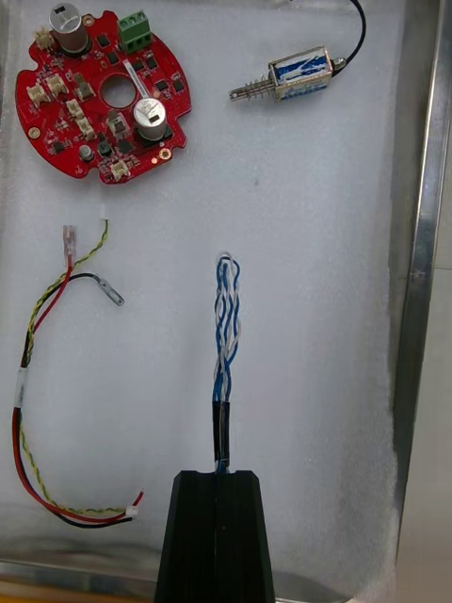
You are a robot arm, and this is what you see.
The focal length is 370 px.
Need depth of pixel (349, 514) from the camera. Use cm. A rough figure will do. 20 centimeters
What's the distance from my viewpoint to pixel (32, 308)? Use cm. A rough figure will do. 21 centimeters
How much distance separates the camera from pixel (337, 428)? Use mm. 205 millimeters
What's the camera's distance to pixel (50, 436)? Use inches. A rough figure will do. 8 inches
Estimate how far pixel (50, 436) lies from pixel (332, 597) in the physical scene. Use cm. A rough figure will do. 17 centimeters
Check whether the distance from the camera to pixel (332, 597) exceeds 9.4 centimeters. yes
